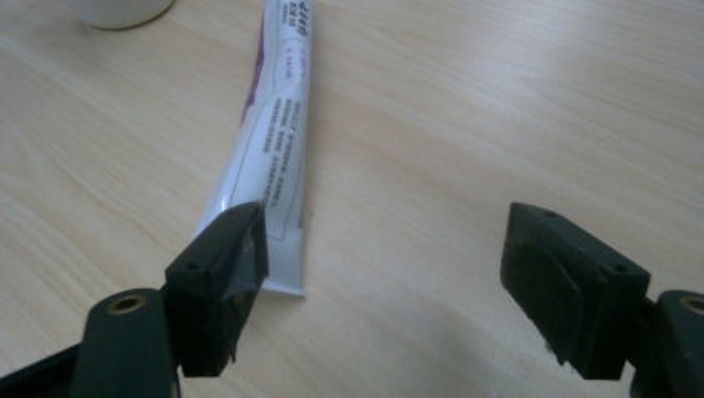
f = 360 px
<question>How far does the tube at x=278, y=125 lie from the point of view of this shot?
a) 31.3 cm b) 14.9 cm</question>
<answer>b</answer>
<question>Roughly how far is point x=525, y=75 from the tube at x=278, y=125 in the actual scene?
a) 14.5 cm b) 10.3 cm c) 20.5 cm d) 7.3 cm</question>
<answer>a</answer>
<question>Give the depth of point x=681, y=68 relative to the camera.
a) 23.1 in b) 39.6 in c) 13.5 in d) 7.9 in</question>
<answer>d</answer>
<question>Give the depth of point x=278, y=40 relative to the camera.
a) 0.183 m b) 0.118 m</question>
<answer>a</answer>
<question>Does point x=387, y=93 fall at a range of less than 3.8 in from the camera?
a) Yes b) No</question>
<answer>b</answer>
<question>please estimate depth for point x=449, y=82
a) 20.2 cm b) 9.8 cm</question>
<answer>a</answer>
